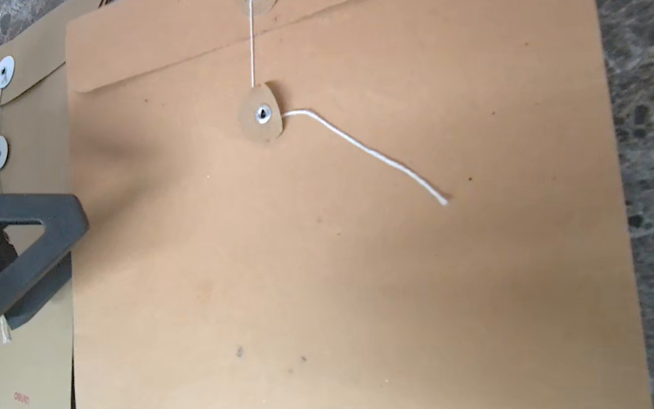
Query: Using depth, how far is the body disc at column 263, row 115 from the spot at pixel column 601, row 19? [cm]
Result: Around 12.6 cm, point to point.
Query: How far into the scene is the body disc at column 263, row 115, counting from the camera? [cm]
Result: Roughly 19.6 cm.
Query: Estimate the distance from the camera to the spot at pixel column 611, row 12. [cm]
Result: It's about 15.7 cm away.
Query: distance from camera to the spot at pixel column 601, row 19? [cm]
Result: It's about 15.7 cm away.
